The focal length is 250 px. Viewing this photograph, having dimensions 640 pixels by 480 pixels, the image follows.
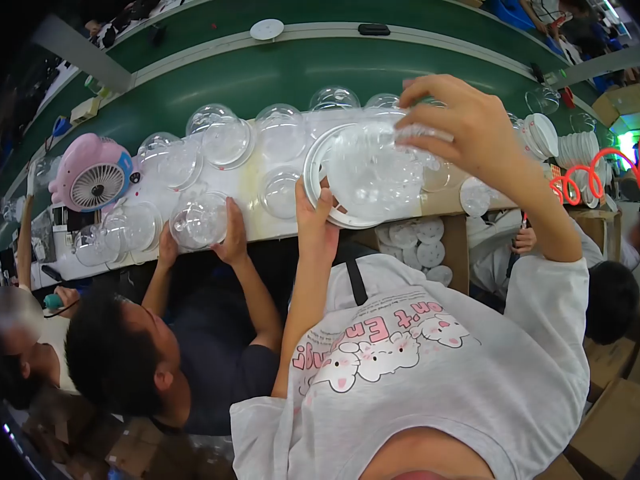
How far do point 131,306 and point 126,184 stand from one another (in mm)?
444

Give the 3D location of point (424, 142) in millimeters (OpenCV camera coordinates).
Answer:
(85, -83, 181)

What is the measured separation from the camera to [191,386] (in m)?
0.401

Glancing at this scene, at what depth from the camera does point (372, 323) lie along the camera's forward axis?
0.326 meters

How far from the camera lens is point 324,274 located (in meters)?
0.360

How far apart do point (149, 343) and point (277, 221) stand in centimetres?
42.0

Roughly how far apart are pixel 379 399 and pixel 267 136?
2.044 ft

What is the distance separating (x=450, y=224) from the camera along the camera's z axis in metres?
0.892

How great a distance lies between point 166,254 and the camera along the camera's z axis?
0.548 m

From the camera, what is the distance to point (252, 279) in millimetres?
627

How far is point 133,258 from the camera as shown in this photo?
606 mm

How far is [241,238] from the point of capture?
0.592m

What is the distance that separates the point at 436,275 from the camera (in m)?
0.913

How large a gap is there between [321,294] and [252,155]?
43.5 cm

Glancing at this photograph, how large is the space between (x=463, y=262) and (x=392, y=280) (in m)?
0.540

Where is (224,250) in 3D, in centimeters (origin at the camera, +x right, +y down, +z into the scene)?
(-23.3, 2.2, 56.9)

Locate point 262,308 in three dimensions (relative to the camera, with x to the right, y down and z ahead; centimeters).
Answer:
(-15.7, 18.4, 63.5)
